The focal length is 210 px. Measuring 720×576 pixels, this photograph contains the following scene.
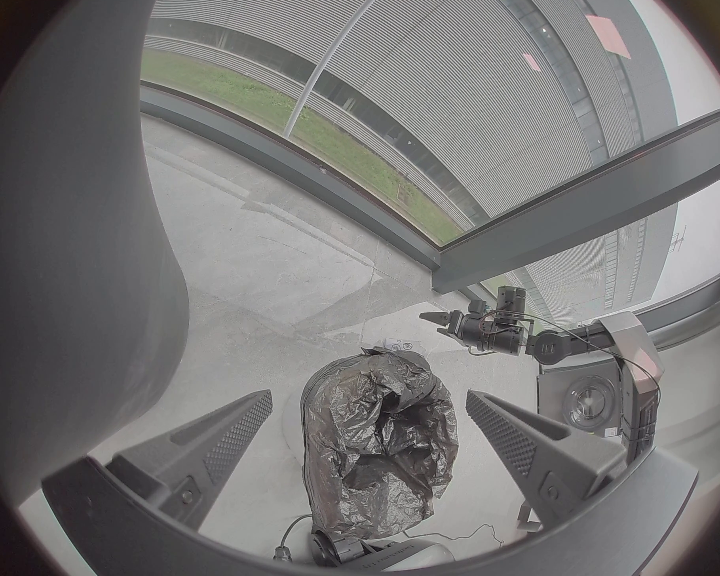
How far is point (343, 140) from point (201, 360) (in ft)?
1.836

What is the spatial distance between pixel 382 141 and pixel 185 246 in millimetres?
483

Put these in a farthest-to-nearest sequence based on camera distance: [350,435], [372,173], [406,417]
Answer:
[372,173] → [406,417] → [350,435]

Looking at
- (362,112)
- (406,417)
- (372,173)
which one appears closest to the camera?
(406,417)

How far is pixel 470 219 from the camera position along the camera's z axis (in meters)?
0.580

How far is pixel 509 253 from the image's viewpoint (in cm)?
48.6

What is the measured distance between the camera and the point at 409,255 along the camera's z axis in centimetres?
66.9

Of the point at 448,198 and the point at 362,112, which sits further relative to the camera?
the point at 448,198

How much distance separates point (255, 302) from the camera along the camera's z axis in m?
0.372

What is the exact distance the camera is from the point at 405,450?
0.865ft

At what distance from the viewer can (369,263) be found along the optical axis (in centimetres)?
56.4

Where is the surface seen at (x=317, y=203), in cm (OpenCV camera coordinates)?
(-11.3, -22.4, 52.1)

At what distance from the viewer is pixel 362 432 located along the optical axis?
0.171 m

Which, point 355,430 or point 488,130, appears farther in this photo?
point 488,130

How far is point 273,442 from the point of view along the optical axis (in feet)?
1.015

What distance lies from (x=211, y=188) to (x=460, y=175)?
598 millimetres

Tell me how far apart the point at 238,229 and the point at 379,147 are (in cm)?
37.9

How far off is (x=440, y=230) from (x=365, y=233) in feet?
0.861

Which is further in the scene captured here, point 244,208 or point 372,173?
point 372,173

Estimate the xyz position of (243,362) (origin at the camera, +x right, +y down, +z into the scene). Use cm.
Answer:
(-21.1, 13.2, 33.0)

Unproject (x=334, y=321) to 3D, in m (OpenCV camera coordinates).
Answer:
(-0.057, 0.076, 0.458)

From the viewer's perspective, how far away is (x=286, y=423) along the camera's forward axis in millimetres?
334

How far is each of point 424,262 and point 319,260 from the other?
380 mm
